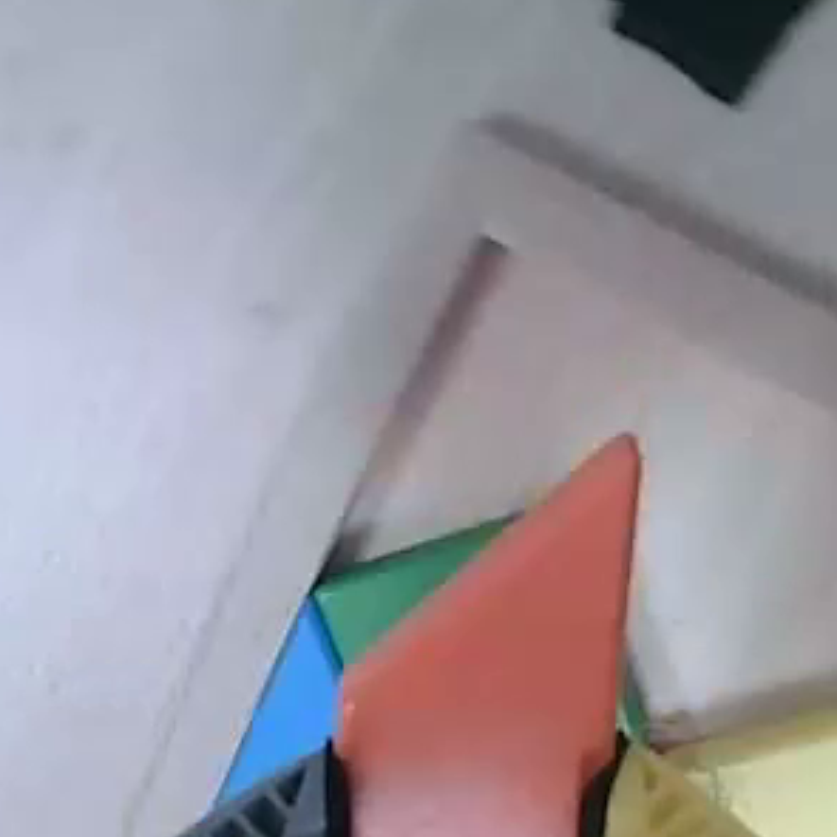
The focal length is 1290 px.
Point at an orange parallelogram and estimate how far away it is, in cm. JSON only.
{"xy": [497, 690], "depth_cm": 12.3}
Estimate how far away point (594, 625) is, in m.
0.12
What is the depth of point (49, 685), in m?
0.19
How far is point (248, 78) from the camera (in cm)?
16.3
